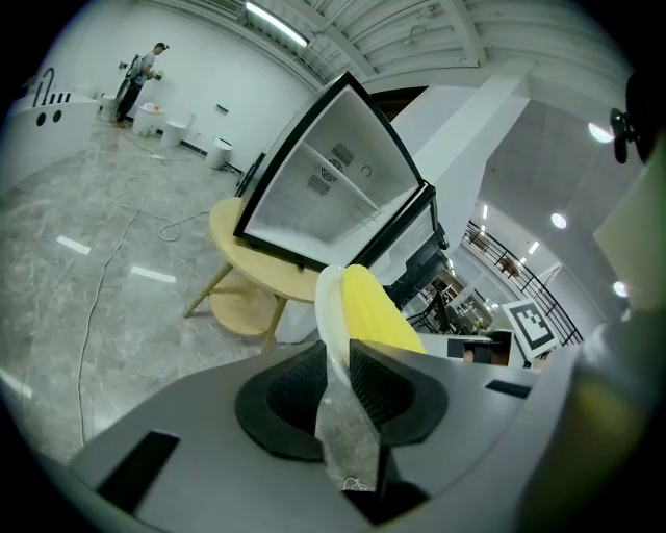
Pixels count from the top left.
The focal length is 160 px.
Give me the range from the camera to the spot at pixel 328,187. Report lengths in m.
0.581 m
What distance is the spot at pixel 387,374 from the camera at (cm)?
6.2 cm
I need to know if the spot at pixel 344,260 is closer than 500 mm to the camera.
no
